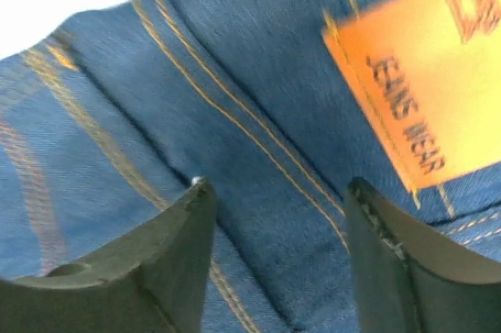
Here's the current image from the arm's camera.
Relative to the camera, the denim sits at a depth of 17 centimeters.
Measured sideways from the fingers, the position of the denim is 8 centimeters to the left.
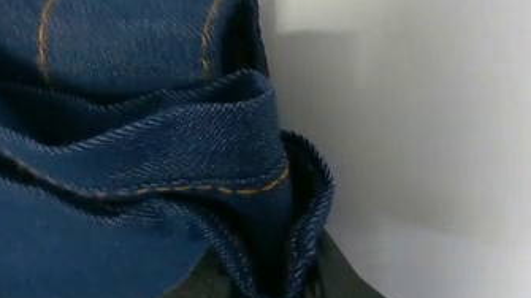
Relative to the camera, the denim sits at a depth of 15 centimeters.
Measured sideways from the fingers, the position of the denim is 5 centimeters to the left.
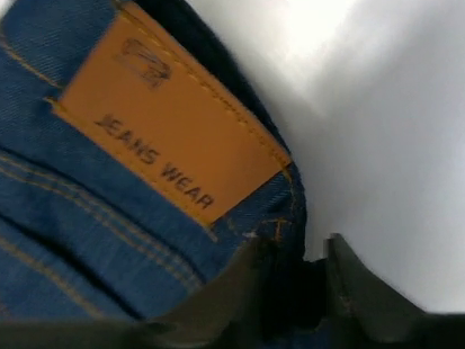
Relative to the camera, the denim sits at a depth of 20 centimeters.
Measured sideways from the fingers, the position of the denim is 10 centimeters to the left.
